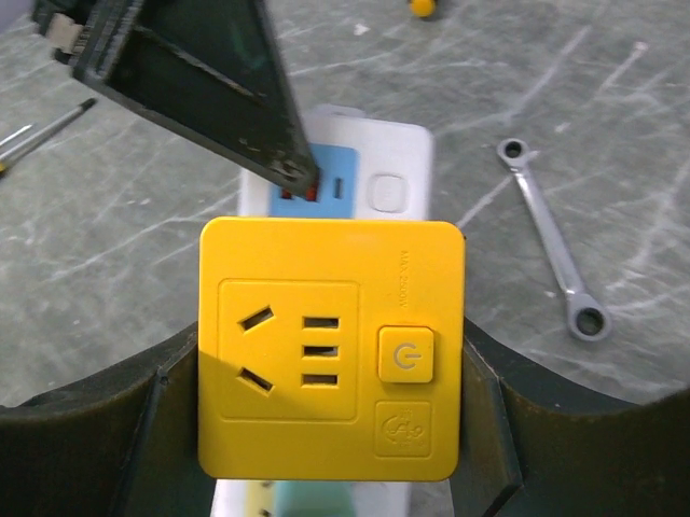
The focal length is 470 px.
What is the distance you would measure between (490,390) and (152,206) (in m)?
0.339

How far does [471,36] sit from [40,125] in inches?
15.14

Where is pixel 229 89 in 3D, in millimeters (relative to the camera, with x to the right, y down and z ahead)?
(-41, -60, 166)

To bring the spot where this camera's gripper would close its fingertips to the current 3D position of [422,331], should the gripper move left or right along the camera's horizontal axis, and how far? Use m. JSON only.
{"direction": "right", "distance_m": 0.018}

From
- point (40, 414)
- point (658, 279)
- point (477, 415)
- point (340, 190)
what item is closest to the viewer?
point (40, 414)

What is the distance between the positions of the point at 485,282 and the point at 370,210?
125 millimetres

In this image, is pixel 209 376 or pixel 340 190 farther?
pixel 340 190

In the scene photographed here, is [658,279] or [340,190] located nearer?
[340,190]

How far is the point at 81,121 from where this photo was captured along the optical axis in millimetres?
420

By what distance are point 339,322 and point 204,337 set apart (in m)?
0.029

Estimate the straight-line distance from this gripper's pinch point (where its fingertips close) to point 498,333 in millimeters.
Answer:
155

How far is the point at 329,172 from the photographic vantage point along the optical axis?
7.46 inches

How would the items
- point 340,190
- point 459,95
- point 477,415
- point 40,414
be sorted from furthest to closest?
1. point 459,95
2. point 340,190
3. point 477,415
4. point 40,414

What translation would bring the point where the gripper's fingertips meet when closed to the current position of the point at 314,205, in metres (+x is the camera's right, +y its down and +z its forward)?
(-0.011, -0.040, 0.041)

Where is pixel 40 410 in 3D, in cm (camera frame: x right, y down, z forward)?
(-4.3, 2.1, 6.6)

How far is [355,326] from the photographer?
10.1 cm

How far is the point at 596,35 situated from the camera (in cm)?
32.7

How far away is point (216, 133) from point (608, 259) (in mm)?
231

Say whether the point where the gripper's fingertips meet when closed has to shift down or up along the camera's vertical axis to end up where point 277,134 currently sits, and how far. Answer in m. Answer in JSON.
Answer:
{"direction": "up", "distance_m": 0.065}

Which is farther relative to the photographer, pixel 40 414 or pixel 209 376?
pixel 209 376

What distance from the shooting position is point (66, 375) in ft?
1.085

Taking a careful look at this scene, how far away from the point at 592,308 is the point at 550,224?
0.057 metres

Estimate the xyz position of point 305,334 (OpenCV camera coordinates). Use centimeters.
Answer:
(-0.8, 1.6, 10.1)

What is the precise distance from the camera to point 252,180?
0.638 feet

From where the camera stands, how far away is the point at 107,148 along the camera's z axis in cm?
40.0

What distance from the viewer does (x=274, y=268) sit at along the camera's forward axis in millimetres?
102

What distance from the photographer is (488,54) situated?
1.125ft
